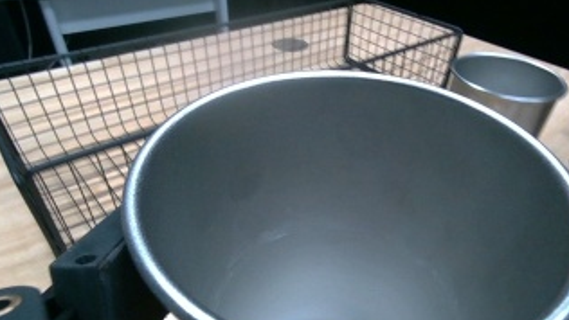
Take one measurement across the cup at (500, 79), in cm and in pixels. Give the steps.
Actual size ≈ 7.6 cm
Edge pixels: (460, 58), (551, 107)
Size in the image = √((551 - 460)² + (107 - 58)²) = 103 px
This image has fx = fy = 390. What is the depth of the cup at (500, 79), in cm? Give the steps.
Distance = focal length · actual size / size in the image = 390 · 7.6 / 103 = 28.8 cm
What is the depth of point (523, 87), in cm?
30.1
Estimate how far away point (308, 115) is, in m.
0.096
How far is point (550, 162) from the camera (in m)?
0.070
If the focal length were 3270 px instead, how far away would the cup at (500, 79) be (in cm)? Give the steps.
Distance = focal length · actual size / size in the image = 3270 · 7.6 / 103 = 241.3 cm
